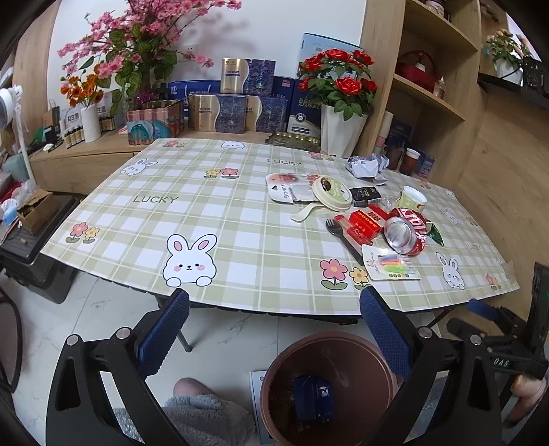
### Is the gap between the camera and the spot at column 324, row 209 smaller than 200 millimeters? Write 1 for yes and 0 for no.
0

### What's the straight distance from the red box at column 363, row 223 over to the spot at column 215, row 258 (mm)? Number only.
247

